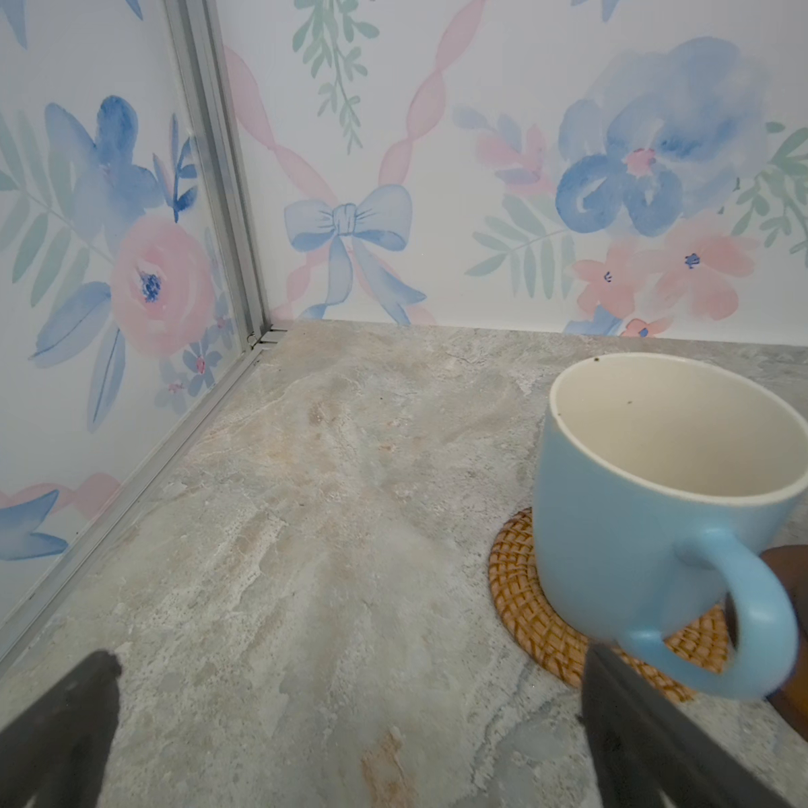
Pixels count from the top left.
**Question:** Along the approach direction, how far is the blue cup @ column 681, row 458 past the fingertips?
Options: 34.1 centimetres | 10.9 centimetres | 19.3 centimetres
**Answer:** 10.9 centimetres

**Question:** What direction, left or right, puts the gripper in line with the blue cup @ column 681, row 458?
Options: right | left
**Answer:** right

